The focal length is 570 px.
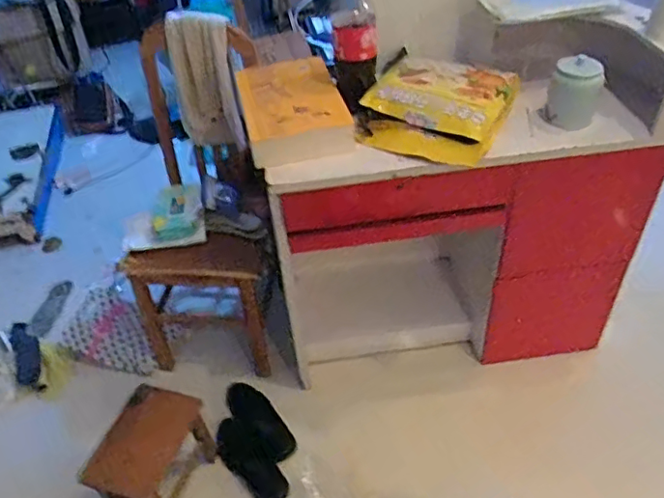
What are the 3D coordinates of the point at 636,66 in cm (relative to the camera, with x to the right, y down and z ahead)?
(62.8, -37.8, 116.4)

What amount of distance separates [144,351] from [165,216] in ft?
1.690

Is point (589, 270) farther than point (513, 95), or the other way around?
point (589, 270)

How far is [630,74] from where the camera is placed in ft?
3.907

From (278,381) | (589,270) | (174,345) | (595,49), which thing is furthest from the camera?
(174,345)

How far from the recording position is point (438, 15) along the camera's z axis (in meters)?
1.533

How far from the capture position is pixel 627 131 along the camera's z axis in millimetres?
1309

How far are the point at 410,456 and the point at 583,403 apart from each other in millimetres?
498

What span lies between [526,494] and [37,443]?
154.0 cm

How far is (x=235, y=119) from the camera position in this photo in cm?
164.4

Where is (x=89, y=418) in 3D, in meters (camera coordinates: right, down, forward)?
(-0.801, 0.559, 1.893)

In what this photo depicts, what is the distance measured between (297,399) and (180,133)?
890 millimetres

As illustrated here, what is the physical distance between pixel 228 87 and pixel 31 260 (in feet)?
4.559

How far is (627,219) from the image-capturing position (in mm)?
1388

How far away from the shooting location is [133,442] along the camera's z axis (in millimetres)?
1445

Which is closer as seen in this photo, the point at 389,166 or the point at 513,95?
the point at 389,166

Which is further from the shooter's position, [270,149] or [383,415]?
[383,415]

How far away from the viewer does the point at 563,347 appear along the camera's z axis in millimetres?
1748

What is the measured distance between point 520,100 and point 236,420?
1.183 metres

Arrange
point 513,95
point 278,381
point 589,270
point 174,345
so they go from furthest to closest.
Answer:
point 174,345 > point 278,381 > point 589,270 > point 513,95

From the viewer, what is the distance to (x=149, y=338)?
189.8cm

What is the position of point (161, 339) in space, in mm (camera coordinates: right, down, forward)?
(-554, 294, 1861)

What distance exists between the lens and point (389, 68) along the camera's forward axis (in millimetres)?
1433
